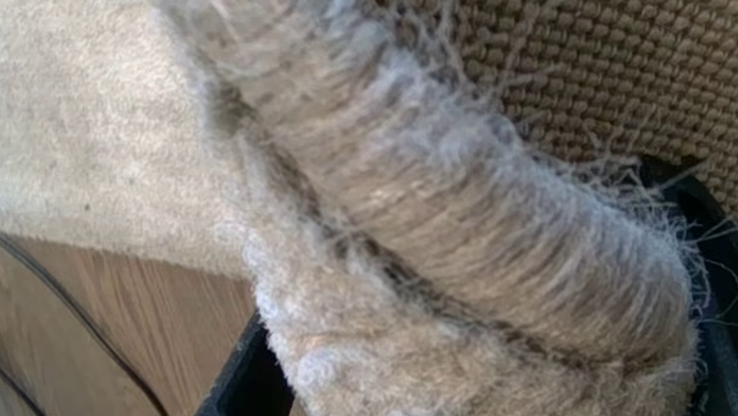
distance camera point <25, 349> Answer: Relative to the camera, point <25, 349> sits at a depth of 84.9 cm.
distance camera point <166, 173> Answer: Relative to the camera, point <166, 173> sits at a depth of 59.0 cm.
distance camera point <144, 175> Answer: Relative to the camera, point <144, 175> sits at a depth of 60.7 cm.
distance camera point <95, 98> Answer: Relative to the camera, point <95, 98> sits at a depth of 59.4 cm.
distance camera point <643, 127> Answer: Relative to the camera, point <643, 127> sits at a depth of 10.2 cm.
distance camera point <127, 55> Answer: Relative to the camera, point <127, 55> sits at a depth of 54.9 cm.
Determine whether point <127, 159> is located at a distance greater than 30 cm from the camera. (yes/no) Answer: Yes.
